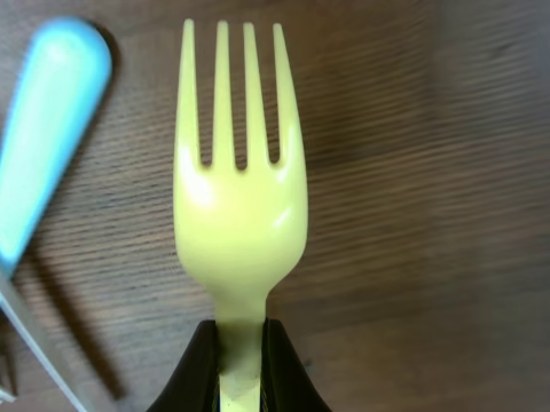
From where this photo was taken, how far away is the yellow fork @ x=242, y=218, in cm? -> About 7.9 cm from the camera.
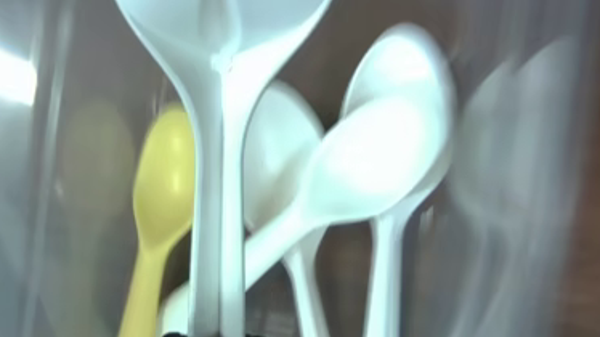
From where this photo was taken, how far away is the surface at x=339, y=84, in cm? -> About 20.7 cm from the camera.
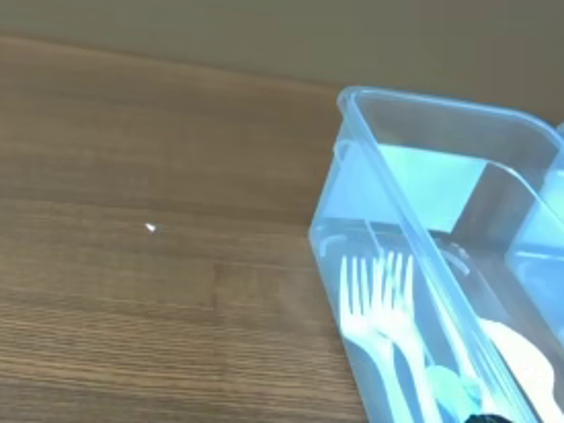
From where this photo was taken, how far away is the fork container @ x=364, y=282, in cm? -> About 35.2 cm from the camera.
